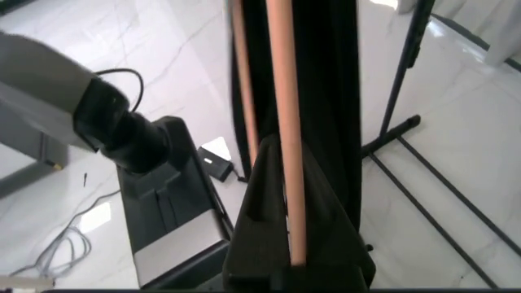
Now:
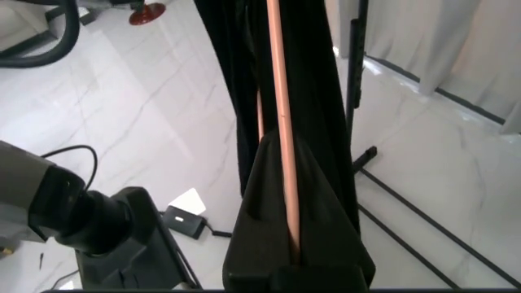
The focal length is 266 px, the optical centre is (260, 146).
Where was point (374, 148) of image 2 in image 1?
[417, 117]
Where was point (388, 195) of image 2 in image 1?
[423, 168]
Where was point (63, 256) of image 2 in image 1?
[104, 178]
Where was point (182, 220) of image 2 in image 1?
[211, 162]
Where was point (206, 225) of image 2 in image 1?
[233, 170]
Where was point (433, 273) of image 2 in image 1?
[455, 251]
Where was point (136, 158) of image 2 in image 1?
[172, 98]
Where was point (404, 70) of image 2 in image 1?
[473, 34]
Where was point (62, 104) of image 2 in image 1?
[105, 38]
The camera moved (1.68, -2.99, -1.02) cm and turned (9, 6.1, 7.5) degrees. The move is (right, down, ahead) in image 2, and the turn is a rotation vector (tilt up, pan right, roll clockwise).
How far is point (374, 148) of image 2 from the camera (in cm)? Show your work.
Match in image 1: (417, 117)
Lens distortion: small
Corrected for the turn = (417, 117) rotated by (-9, -6.1, -7.5) degrees = (378, 142)
Disparity in y = 142 - 148 = -6 px, too small to triangulate
Depth by eye ≈ 122.0 cm
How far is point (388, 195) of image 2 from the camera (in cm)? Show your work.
Match in image 1: (423, 168)
Lens distortion: small
Corrected for the turn = (423, 168) rotated by (-9, -6.1, -7.5) degrees = (393, 189)
Disparity in y = 189 - 195 = -6 px, too small to triangulate
Depth by eye ≈ 111.7 cm
